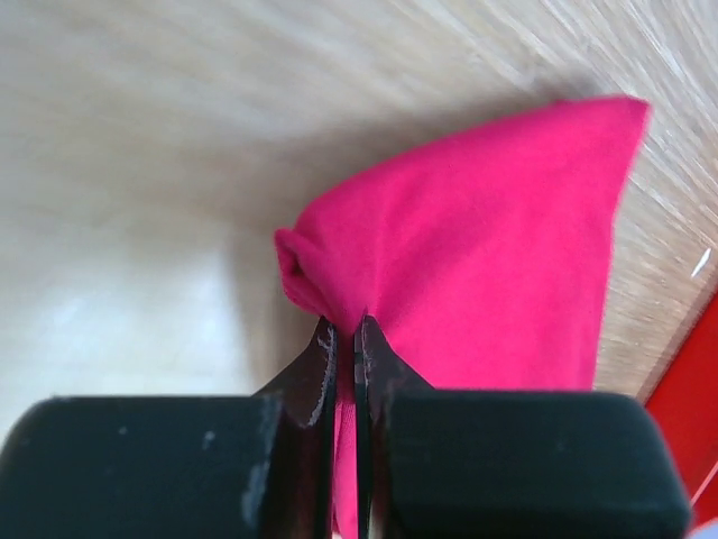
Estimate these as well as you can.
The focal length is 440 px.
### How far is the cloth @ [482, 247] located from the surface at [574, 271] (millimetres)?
88 millimetres.

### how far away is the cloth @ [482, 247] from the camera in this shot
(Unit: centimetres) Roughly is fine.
22 centimetres.

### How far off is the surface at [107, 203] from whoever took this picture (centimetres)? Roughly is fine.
14 centimetres.

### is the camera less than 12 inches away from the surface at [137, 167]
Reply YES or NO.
YES.

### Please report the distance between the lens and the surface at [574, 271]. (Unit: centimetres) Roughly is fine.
27 centimetres.

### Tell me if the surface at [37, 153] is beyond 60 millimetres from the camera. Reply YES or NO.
YES.

